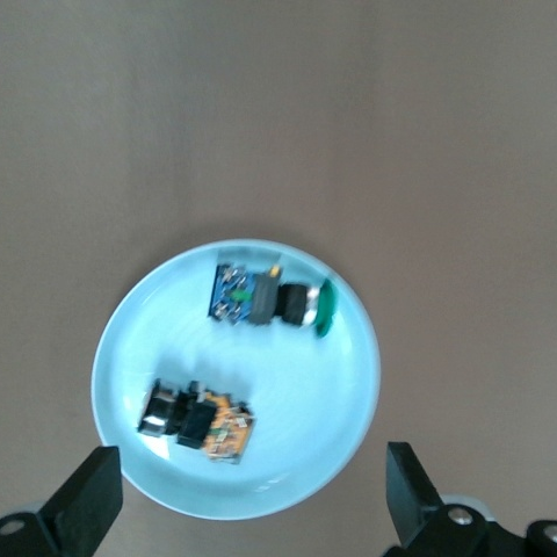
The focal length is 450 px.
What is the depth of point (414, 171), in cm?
31.8
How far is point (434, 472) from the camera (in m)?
0.346
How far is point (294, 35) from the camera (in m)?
0.293
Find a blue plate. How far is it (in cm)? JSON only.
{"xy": [142, 464], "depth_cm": 29.2}
